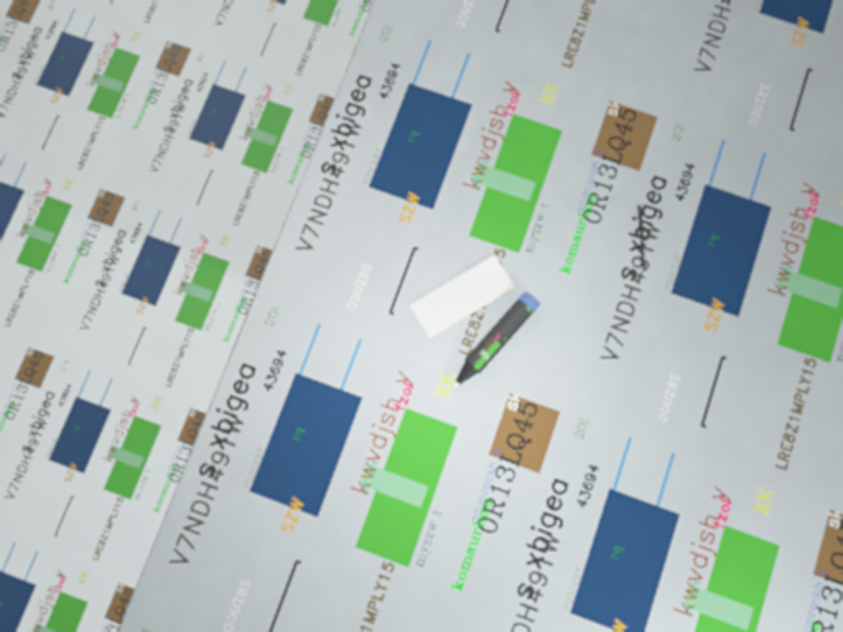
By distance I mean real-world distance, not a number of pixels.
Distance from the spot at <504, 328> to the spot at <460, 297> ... 4.4cm
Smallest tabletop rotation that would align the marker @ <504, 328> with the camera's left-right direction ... 48°
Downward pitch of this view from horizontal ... 81°
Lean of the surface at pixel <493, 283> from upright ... 90°
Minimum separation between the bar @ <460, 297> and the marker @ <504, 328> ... 0.9cm
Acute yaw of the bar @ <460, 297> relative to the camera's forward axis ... 59°
